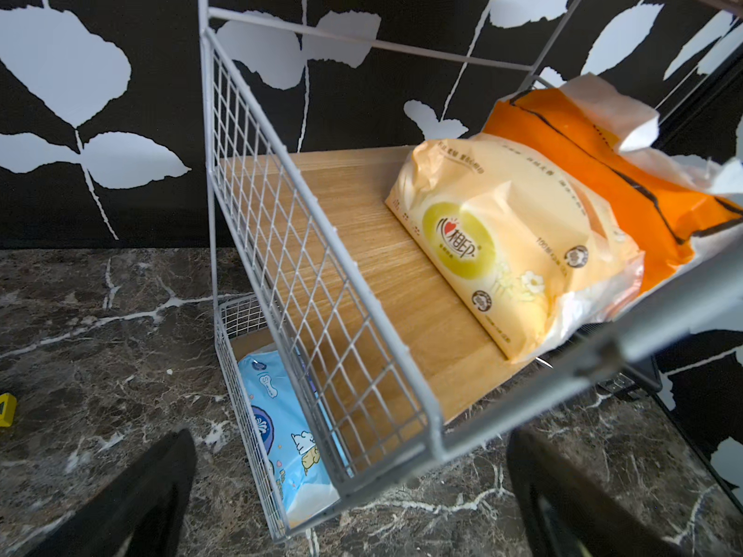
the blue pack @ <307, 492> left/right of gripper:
left
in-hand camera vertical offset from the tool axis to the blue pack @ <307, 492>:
down 196 mm
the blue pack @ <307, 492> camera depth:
272 mm
